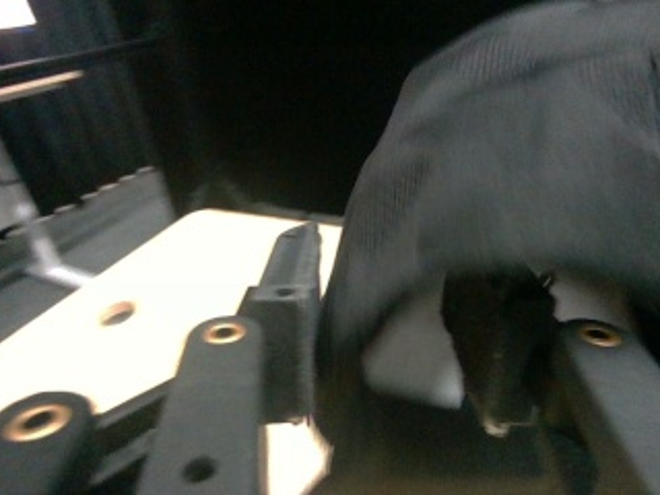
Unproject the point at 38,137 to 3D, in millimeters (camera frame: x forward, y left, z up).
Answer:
(2040, 1313, 497)

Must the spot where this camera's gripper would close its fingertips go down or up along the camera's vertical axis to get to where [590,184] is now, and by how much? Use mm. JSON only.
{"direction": "up", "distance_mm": 18}

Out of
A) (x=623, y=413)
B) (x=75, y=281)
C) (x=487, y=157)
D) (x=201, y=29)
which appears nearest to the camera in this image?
(x=623, y=413)

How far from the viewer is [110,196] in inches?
94.59

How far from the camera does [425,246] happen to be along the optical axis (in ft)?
0.26

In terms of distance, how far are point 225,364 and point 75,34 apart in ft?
8.17

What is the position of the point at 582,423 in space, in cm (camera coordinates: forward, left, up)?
(6.0, -3.5, -2.4)

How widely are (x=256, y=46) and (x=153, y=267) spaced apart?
612mm

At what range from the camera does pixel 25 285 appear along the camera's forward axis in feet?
5.71

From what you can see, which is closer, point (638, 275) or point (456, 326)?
point (638, 275)

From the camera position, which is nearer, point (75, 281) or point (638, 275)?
point (638, 275)

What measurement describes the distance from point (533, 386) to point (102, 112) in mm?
2580

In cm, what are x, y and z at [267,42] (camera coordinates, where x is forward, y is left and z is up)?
(96.7, 13.5, 44.2)

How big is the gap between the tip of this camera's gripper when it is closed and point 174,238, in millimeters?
598

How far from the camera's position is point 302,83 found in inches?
38.45

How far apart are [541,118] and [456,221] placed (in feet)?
0.08

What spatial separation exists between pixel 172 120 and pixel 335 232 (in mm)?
1111

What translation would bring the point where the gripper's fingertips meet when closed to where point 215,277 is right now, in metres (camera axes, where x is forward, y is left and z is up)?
(0.448, 0.155, -0.030)

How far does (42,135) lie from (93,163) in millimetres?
293

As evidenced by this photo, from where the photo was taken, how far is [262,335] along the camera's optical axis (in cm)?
7.4

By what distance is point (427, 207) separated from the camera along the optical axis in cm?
8.0

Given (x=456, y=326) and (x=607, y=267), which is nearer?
(x=607, y=267)

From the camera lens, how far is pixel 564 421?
6.9 centimetres

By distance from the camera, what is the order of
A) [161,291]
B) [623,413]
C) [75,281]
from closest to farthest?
[623,413]
[161,291]
[75,281]

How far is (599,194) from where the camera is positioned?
69 millimetres

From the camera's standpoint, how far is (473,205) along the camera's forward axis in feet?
0.24

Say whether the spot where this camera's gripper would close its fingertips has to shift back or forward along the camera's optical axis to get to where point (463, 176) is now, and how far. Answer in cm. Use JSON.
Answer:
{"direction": "back", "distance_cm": 3.5}
